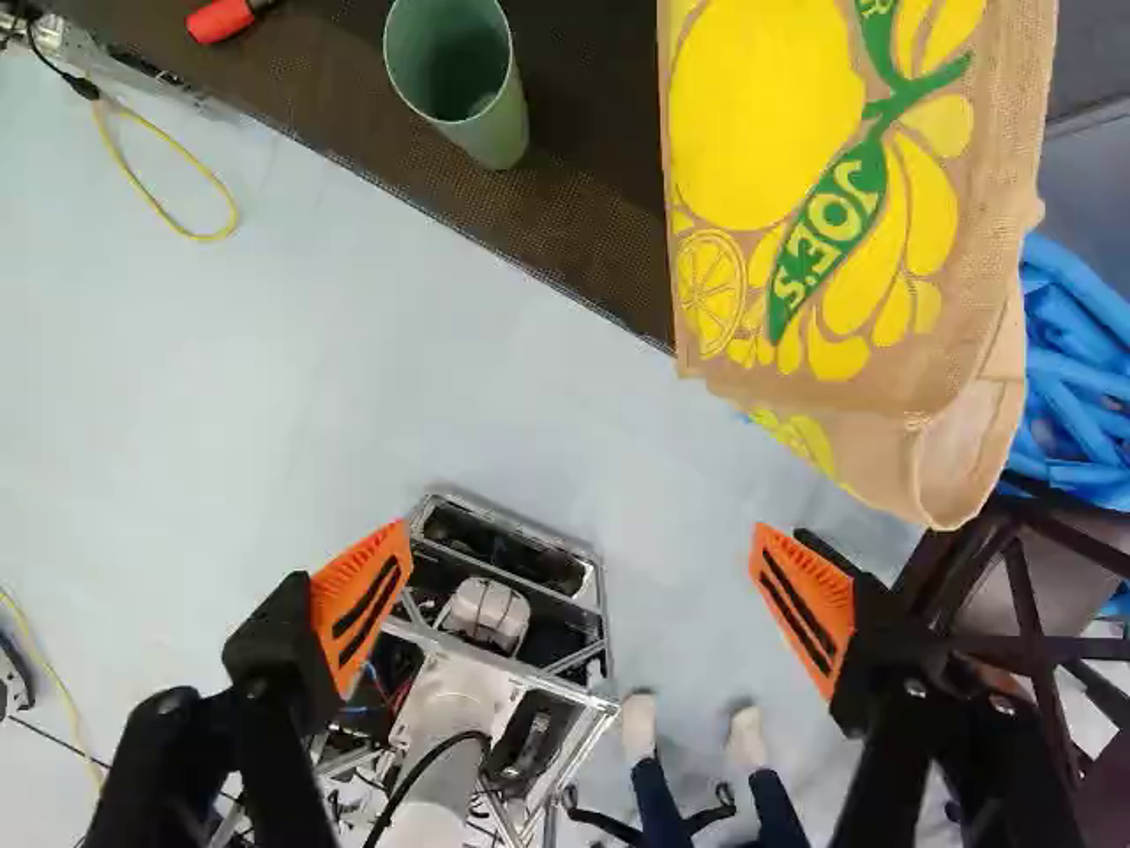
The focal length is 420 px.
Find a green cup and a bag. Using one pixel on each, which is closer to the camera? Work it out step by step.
Green cup: pixel (449, 48), depth ~ 33.0 cm
Bag: pixel (853, 142), depth ~ 27.0 cm
Compare the depths: 27.0 < 33.0
Answer: bag
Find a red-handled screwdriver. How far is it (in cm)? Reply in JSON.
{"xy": [221, 25], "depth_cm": 38.4}
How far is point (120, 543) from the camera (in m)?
1.303
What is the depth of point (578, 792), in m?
1.621
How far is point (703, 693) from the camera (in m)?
1.494
